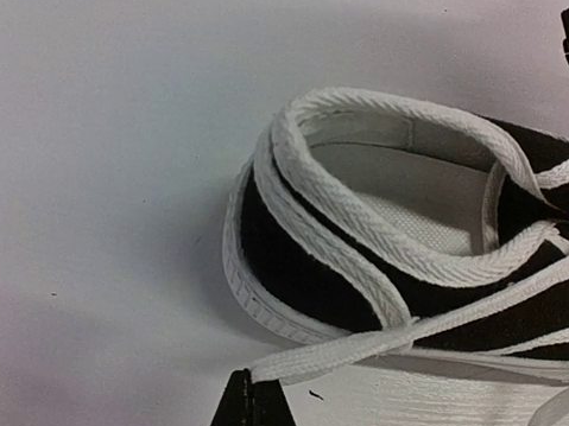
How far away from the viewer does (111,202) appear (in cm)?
17.4

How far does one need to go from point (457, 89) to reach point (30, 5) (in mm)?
290

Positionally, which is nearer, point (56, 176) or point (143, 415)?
point (143, 415)

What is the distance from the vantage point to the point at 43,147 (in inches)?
7.24

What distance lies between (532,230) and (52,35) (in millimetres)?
274

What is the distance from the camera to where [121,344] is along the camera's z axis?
153 mm

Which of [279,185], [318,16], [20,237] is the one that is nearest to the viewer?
[279,185]

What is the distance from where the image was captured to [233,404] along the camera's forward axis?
78mm

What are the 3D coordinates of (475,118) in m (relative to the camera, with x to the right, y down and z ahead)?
(0.053, -0.025, 0.100)

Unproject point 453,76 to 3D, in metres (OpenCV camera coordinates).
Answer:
(0.093, -0.072, 0.199)

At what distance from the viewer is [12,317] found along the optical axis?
15.4 cm

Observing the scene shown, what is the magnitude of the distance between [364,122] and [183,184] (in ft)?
0.307

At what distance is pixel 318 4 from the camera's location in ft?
0.710

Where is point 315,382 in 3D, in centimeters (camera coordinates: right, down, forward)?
(1.3, 6.7, 15.0)

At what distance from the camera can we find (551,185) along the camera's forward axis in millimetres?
103

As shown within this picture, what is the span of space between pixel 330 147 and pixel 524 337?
0.089 m

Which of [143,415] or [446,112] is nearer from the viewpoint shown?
[446,112]

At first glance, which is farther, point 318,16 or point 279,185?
point 318,16

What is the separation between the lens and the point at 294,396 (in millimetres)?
147

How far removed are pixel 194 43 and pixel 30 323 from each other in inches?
6.60

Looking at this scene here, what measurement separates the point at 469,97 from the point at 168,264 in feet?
0.562

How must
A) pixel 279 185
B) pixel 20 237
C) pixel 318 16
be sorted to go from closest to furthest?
pixel 279 185 → pixel 20 237 → pixel 318 16

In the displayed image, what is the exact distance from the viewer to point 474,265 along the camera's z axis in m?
0.093
